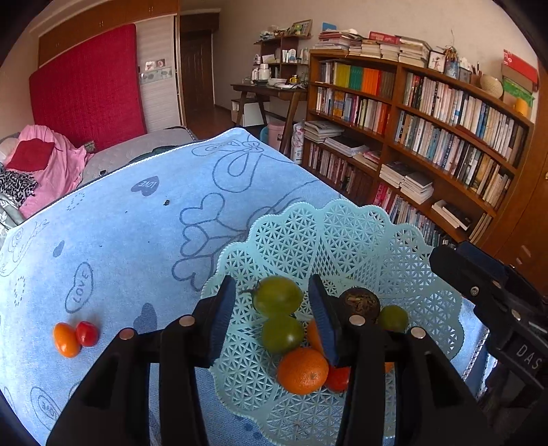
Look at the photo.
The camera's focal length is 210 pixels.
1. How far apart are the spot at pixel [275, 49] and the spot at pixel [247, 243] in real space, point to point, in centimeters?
about 274.3 cm
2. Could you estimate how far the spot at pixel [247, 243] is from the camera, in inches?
about 7.3 in
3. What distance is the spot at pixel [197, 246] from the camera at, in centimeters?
about 25.0 cm
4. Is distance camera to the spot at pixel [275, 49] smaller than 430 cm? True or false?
true
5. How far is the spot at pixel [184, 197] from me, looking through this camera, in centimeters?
about 31.8 cm
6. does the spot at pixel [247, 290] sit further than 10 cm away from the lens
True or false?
true
